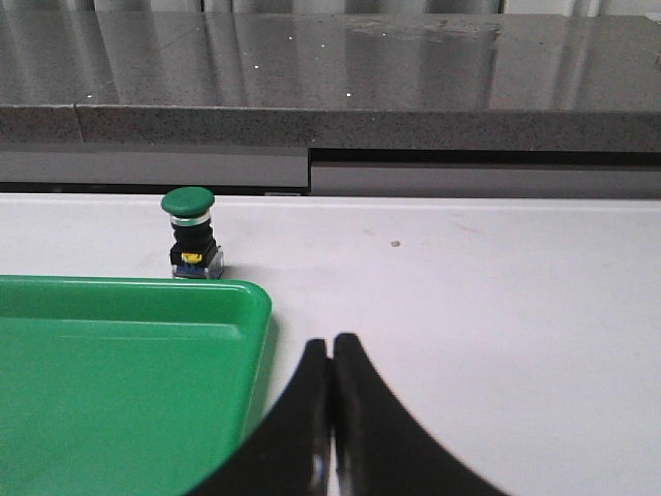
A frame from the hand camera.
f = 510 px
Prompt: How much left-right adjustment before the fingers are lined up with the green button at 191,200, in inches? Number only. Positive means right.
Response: -4.1

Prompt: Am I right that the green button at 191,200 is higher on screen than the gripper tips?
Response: yes

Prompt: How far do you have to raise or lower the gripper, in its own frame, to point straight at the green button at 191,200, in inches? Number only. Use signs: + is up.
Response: -1.4

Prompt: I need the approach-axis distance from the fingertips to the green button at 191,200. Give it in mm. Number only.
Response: 261

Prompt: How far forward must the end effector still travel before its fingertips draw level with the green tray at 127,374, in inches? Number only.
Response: 7.0

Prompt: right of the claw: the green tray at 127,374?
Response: no

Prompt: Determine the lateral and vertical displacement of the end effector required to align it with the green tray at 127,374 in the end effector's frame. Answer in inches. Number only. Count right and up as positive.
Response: (-5.2, -5.1)

